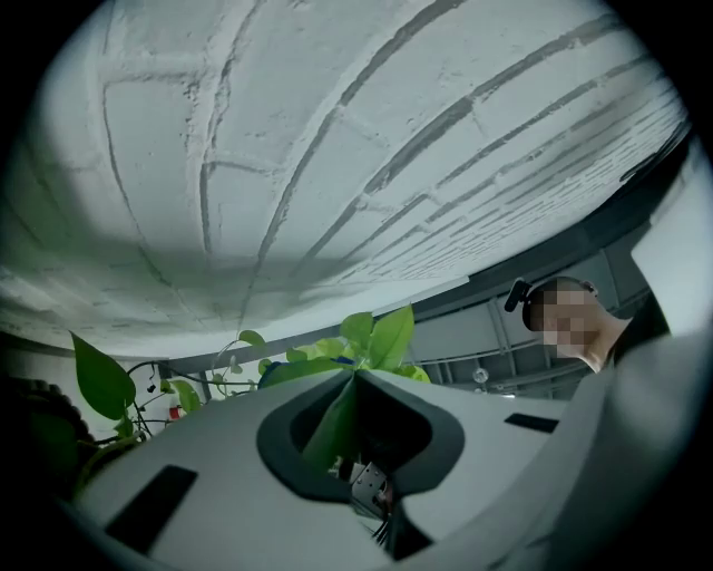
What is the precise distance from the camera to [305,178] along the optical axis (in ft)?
0.392

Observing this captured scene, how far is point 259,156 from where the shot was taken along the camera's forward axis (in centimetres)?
8.7

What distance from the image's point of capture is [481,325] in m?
1.576

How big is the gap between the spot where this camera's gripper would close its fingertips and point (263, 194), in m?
0.152

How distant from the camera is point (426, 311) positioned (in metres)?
2.072

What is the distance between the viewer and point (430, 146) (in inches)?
4.49

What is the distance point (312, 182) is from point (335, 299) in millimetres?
510

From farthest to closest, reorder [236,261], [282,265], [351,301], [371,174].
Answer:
[351,301], [282,265], [236,261], [371,174]

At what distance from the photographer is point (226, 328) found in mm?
561

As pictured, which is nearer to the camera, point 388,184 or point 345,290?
point 388,184

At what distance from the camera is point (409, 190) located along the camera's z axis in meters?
0.166

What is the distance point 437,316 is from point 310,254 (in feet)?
6.824

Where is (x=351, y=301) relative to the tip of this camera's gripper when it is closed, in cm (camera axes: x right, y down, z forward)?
(-2.8, 2.9, 65.8)

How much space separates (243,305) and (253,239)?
271mm

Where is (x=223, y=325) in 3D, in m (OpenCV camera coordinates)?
(-0.467, 0.146, 0.495)

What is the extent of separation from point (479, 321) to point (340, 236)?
2.010 m

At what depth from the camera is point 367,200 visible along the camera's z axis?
166 millimetres

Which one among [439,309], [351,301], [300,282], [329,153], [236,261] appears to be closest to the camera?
[329,153]

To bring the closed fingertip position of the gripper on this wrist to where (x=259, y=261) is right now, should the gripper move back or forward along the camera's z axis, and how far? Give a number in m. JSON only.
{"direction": "forward", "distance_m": 0.101}

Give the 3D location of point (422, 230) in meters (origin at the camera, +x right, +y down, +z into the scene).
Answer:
(0.116, -0.093, 0.273)

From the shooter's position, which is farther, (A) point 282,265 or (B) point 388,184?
(A) point 282,265

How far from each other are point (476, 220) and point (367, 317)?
434 mm

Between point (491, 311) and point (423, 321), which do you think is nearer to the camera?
point (491, 311)

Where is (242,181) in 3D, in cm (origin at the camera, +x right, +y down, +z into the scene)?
(-8.3, -7.6, 9.9)

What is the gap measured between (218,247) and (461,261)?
32.74 inches

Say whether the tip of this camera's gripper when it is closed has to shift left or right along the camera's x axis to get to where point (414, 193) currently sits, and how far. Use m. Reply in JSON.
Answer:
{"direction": "right", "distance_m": 0.060}

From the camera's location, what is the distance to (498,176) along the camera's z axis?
16.5cm
